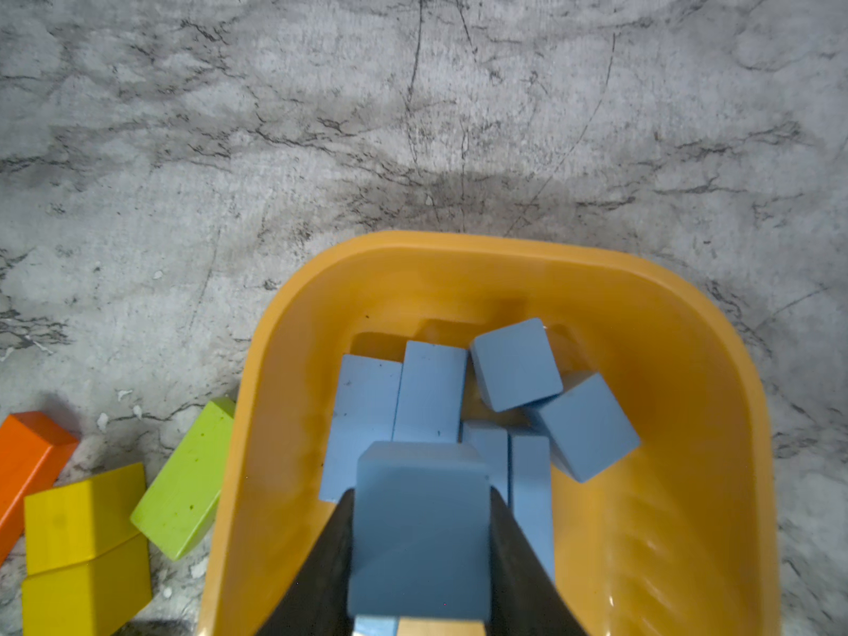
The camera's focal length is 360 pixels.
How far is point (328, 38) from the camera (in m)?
0.218
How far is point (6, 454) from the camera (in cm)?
17.1
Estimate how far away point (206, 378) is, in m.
0.187
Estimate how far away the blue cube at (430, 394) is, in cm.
16.3
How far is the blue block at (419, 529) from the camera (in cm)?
7.9
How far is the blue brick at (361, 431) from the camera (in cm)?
16.5
